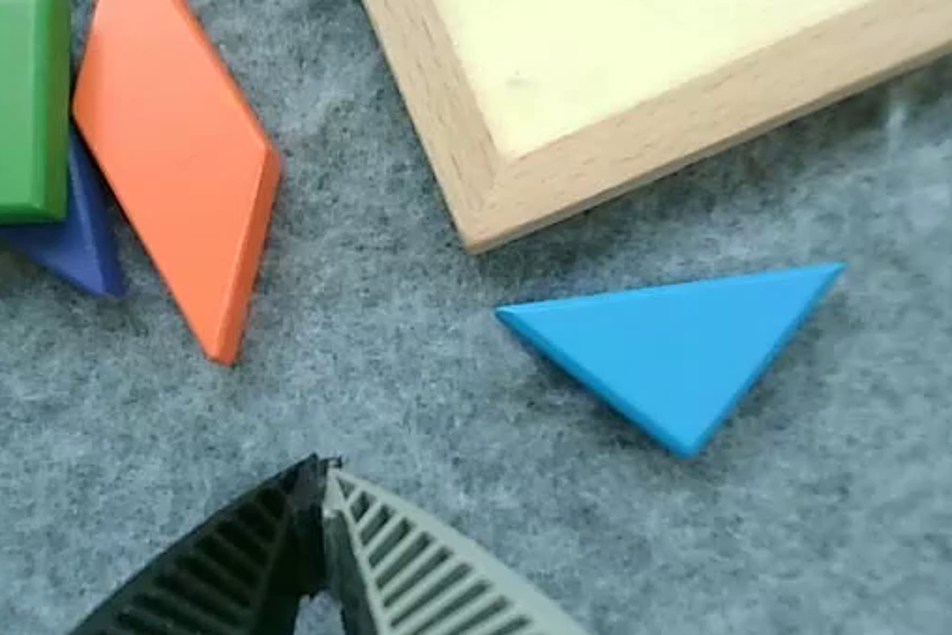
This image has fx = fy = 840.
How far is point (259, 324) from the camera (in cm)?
13.3
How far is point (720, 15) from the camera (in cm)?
11.9
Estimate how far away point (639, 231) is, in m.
0.12
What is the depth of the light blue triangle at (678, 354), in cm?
11.3
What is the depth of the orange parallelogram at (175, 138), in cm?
13.1
